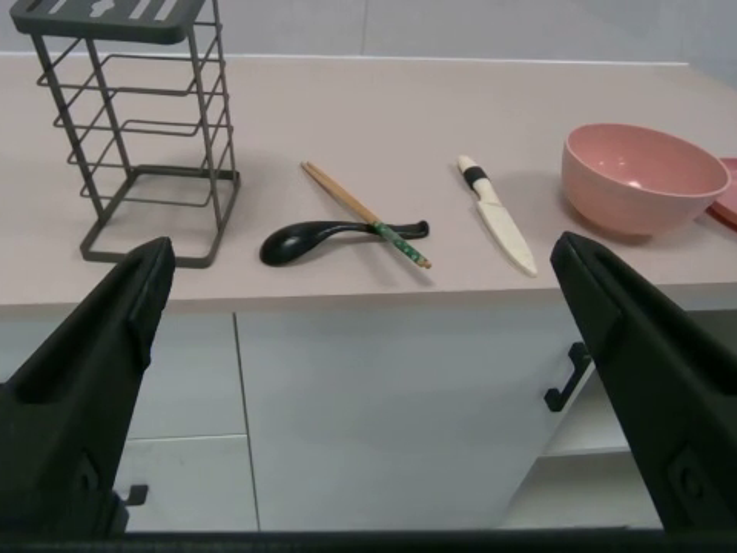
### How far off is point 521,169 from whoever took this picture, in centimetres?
Close to 62.4 centimetres.

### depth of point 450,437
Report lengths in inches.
25.0 inches or so.

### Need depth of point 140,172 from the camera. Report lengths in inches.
21.1 inches.

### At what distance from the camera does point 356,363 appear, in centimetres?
It's 50.5 centimetres away.

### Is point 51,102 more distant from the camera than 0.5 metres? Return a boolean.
True

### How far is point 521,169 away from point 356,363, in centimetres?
Around 31.3 centimetres.

